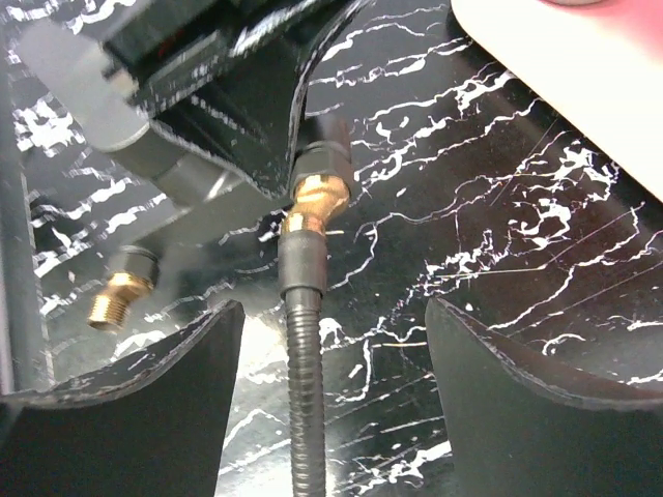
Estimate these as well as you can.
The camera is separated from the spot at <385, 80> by 36.4 cm.
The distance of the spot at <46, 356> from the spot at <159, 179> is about 18.8 cm.
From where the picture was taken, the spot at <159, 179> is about 20.7 cm away.
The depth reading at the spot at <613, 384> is 7.2 cm.
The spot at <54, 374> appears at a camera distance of 28.7 cm.
